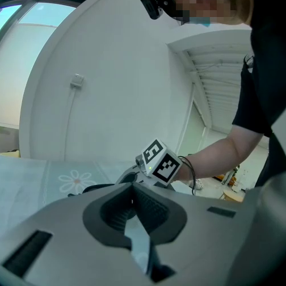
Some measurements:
the depth at the spot at (129, 148)?
0.926 meters
How far would I have to move to get from the spot at (134, 79) to the spot at (129, 148) in a straight line?
0.701 meters
Distance to the spot at (205, 140) exceeds distance to the spot at (147, 98) by how much?
2.826 meters
Please report the distance between the lens and the spot at (76, 169).
0.327 meters
Depth of the spot at (134, 79) from the viewer?
0.706 meters
the depth at the spot at (175, 169)?
0.180 meters
